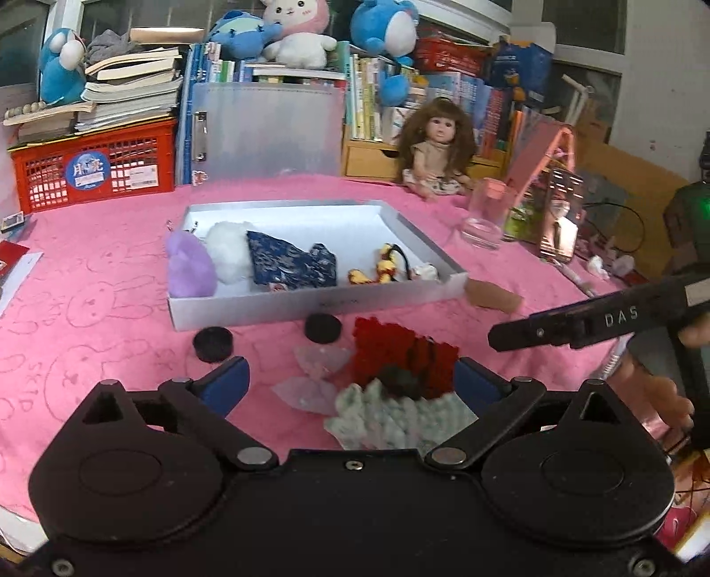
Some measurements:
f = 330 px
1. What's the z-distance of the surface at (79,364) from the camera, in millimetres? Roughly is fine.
198
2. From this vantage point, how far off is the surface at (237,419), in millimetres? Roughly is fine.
202
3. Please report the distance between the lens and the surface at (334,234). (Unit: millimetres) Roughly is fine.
456
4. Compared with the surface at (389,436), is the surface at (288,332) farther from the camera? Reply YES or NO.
YES
